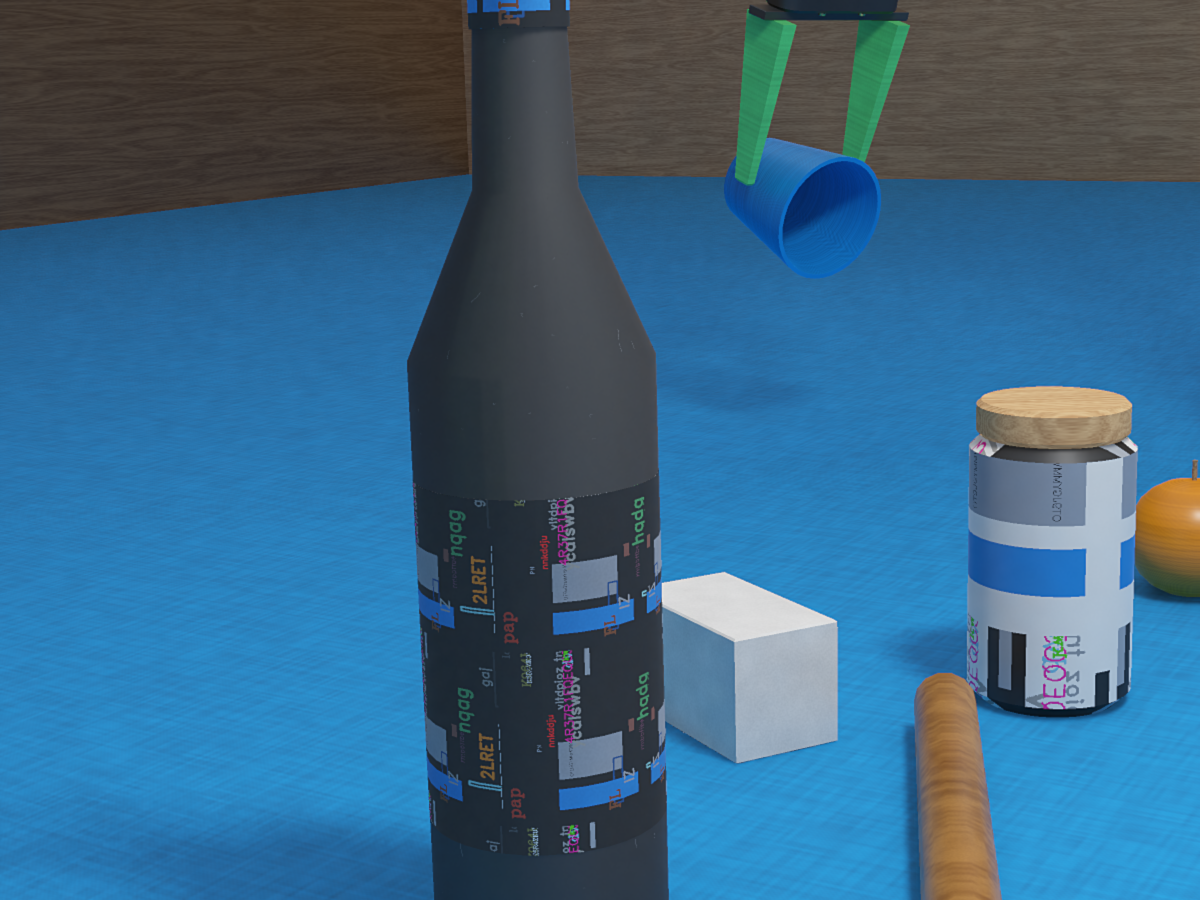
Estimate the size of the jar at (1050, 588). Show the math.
True span ≈ 13.7 cm
Opposite edges: (1049, 716), (1054, 387)
Span in pixels = √((1054 − 1049)² + (716 − 387)²) = 329 px
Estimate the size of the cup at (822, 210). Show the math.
True span ≈ 9.7 cm
Opposite edges: (762, 153), (862, 249)
Span in pixels = √((862 − 762)² + (249 − 153)²) = 139 px
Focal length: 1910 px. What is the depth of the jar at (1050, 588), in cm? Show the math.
Depth = focal length × true span / span in pixels = 1910 × 13.7 / 329 = 79.5 cm
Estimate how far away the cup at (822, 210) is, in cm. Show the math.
Depth = focal length × true span / span in pixels = 1910 × 9.7 / 139 = 133.3 cm
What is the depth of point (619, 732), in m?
0.57
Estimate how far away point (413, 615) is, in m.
0.96
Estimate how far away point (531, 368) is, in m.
0.55
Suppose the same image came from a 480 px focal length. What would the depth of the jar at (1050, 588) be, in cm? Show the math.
Depth = focal length × true span / span in pixels = 480 × 13.7 / 329 = 20.0 cm
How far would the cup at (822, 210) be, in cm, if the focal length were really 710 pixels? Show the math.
Depth = focal length × true span / span in pixels = 710 × 9.7 / 139 = 49.5 cm
